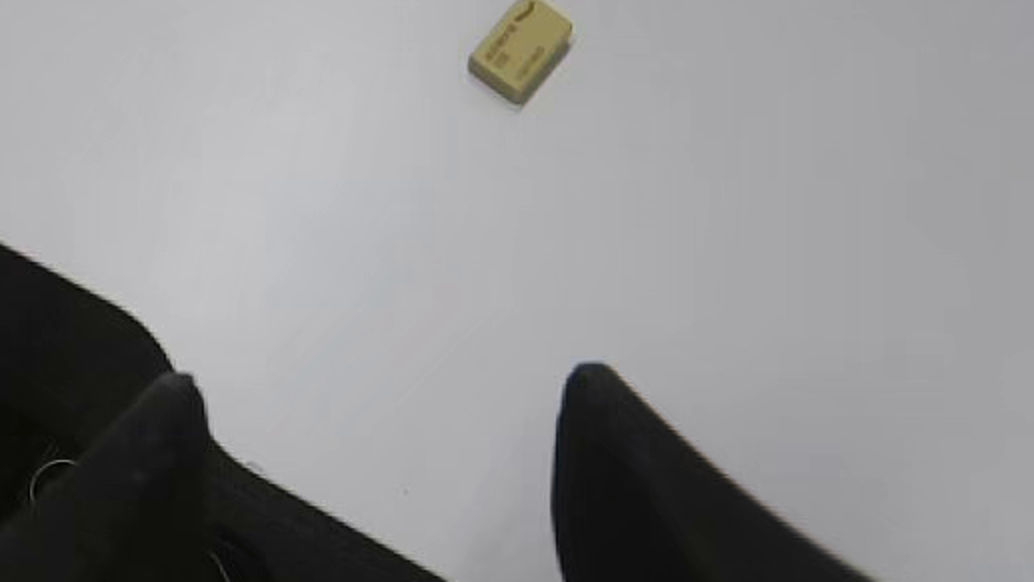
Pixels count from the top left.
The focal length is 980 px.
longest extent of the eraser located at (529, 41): 0.034 metres
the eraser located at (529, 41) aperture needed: 0.024 metres
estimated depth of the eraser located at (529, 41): 0.331 metres
